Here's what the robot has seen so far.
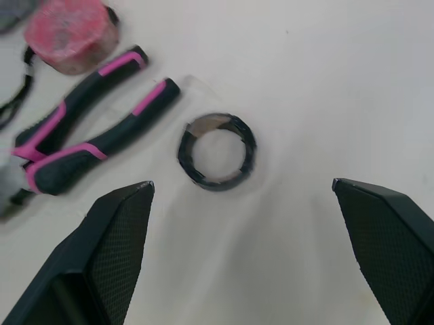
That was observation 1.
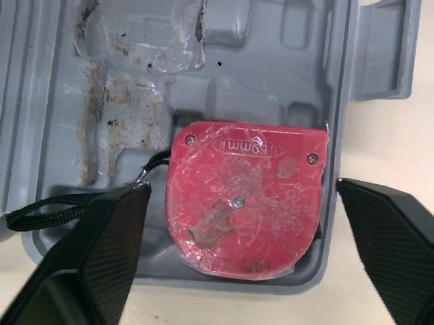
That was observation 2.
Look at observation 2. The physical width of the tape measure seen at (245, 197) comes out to 0.061 m.
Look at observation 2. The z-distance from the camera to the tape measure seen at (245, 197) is 0.103 m.
